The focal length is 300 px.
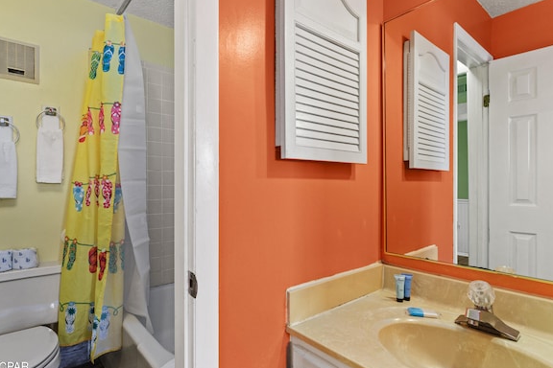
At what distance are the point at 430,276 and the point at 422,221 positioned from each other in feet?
0.69

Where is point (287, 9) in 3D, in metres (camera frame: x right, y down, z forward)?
(0.03, -0.50, 0.85)

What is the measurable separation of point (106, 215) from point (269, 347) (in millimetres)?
1201

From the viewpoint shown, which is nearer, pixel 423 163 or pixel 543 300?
pixel 543 300

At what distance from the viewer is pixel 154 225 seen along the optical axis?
6.80ft

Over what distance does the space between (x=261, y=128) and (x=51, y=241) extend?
5.95ft

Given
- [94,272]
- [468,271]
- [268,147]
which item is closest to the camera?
[268,147]

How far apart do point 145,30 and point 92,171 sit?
1207 mm

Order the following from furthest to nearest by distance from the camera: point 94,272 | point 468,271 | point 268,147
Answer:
point 94,272 → point 468,271 → point 268,147

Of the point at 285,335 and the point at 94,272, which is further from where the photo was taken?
the point at 94,272

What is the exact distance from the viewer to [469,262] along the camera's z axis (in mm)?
1033

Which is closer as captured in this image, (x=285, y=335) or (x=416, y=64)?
(x=285, y=335)

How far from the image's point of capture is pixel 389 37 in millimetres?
1233

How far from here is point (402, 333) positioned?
942 mm

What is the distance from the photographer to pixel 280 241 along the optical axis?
892mm

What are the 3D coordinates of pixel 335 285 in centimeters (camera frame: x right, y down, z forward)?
(20, 34, 103)

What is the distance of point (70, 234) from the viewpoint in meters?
1.71

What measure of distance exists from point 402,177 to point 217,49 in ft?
2.89

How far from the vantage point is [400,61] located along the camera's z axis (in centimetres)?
123

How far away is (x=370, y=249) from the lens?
3.95 feet

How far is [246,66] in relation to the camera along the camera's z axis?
81 cm

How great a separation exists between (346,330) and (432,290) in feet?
1.33

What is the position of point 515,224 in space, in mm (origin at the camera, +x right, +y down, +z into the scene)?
(740, 126, 962)
